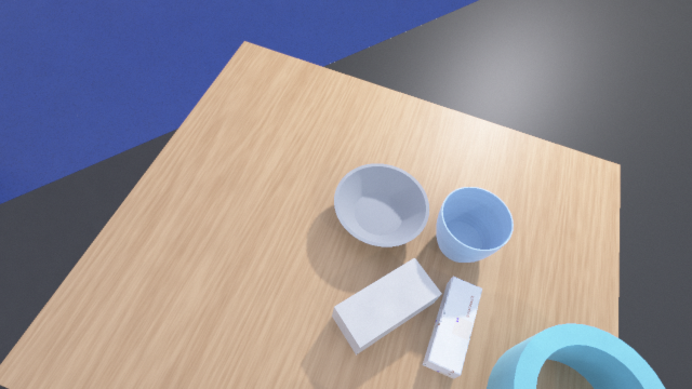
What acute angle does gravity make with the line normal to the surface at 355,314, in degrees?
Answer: 0
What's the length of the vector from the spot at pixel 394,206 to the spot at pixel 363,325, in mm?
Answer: 115
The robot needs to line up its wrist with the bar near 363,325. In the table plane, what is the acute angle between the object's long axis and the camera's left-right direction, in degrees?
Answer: 33
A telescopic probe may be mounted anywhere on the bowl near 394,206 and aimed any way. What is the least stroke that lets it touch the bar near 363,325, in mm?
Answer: 14
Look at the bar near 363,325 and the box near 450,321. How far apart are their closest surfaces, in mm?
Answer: 5
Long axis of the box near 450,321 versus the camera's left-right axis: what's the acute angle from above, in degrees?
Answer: 67
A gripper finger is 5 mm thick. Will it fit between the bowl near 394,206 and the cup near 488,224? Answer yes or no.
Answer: yes
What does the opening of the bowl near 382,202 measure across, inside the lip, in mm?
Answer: 74
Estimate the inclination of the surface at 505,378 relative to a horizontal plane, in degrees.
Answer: 90
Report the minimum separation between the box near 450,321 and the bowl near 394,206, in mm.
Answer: 41
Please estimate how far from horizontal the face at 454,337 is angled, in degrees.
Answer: 0
